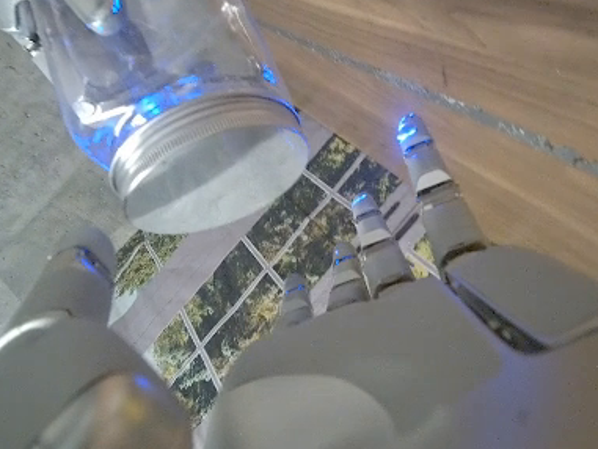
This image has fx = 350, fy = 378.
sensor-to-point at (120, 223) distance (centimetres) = 105.2
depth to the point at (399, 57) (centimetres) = 37.6
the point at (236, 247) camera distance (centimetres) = 80.3
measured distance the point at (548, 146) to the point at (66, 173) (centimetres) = 102.6
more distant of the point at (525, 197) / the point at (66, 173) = point at (66, 173)
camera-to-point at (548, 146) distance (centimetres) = 28.8
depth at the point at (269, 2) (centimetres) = 55.7
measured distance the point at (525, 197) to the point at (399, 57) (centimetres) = 19.9
